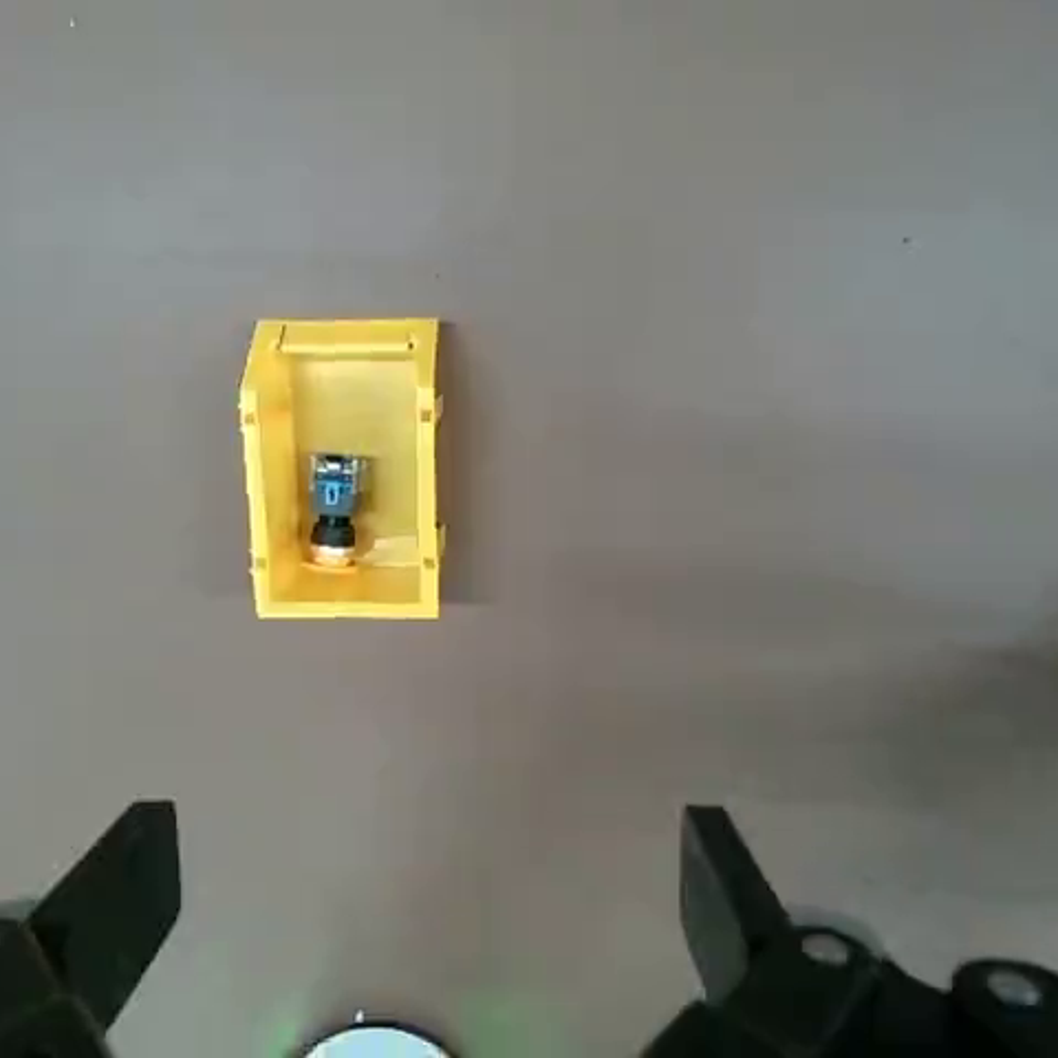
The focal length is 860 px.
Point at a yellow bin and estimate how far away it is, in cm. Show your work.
Position in the image: (347, 386)
Edges: (338, 323), (343, 616)
Size in pixels = sqrt((343 - 338)^2 + (616 - 323)^2) = 293 px
Physical size ≈ 18.1 cm
Distance from the camera = focal length * physical size / size in pixels = 860 * 18.1 / 293 = 53.1 cm
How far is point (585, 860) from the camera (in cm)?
65.3
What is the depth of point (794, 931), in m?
0.101
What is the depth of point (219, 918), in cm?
67.5
